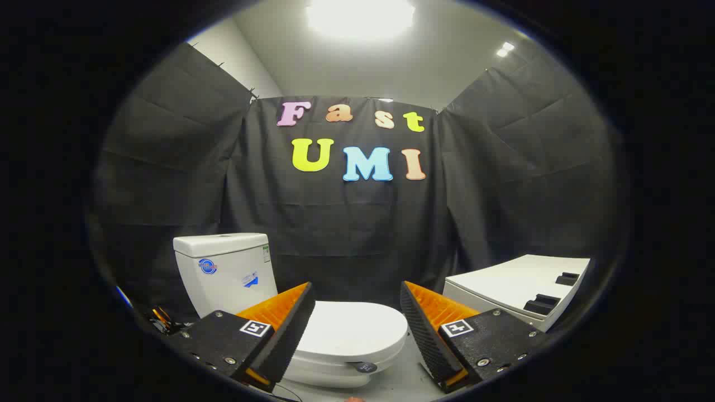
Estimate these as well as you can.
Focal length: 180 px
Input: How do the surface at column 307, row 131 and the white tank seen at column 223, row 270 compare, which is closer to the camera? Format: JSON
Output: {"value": "white tank seen at column 223, row 270"}
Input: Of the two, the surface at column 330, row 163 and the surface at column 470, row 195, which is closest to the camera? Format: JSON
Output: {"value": "surface at column 470, row 195"}
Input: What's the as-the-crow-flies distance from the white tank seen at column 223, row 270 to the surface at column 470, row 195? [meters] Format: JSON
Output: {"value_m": 1.317}
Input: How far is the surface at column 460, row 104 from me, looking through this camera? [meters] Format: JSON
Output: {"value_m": 1.051}
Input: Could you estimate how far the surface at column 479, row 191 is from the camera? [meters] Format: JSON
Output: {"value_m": 0.942}
